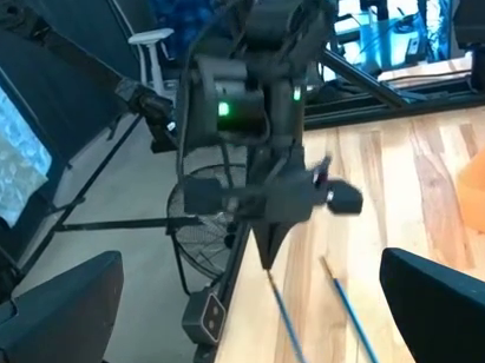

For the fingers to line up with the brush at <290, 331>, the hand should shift 63 mm right.
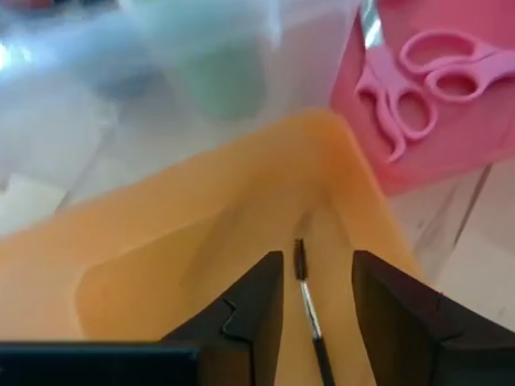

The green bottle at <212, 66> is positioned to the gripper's left.
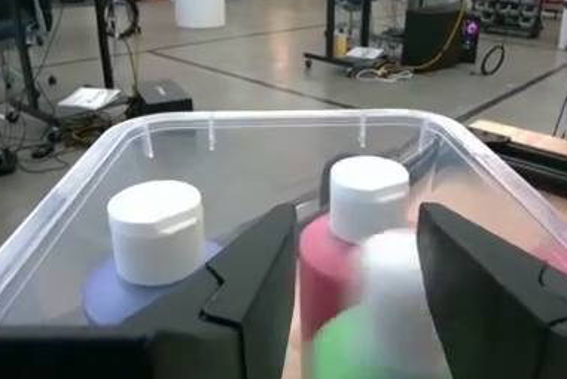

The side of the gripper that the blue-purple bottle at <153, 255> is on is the left.
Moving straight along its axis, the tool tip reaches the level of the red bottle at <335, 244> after 44 mm.
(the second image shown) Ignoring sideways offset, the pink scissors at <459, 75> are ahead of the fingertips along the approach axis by 141 mm.
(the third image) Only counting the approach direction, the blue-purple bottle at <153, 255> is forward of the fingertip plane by 20 mm.
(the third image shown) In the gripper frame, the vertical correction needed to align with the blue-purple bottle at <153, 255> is 23 mm down.
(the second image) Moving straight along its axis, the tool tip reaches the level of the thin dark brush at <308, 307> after 76 mm.
